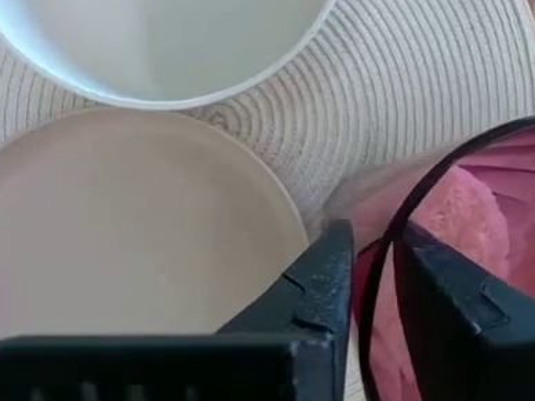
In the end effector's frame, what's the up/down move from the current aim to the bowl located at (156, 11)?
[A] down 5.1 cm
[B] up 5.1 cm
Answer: B
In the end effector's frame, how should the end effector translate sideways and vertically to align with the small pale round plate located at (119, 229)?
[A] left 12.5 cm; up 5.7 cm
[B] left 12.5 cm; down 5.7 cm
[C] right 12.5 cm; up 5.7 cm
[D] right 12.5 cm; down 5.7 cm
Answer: B
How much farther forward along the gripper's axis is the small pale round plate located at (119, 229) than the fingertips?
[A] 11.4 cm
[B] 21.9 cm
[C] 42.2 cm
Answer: A
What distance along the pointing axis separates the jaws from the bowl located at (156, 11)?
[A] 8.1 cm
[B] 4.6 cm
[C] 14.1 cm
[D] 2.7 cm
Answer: C
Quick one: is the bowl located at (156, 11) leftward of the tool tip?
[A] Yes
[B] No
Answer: A
